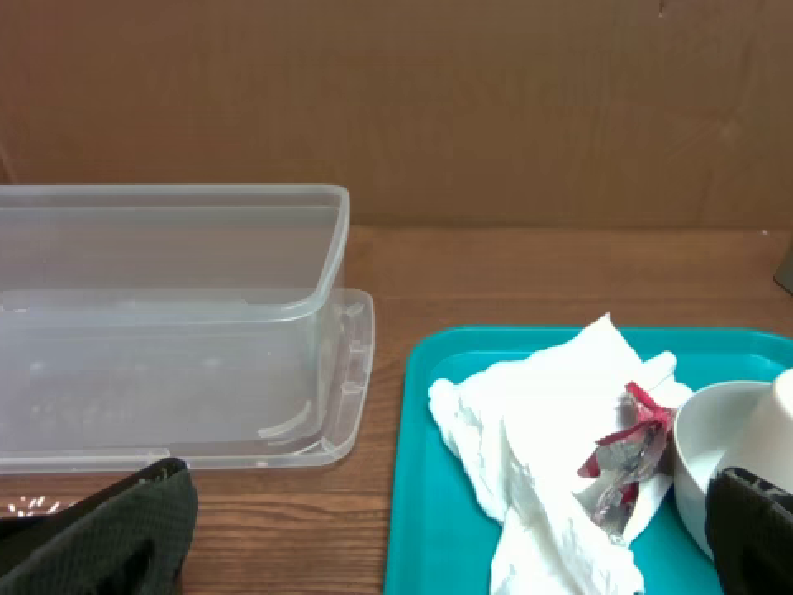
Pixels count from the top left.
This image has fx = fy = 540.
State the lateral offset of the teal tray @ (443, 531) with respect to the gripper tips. 0.6 cm to the left, more or less.
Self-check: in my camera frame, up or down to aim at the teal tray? It's down.
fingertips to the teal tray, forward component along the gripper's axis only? I'd say 12.0 cm.
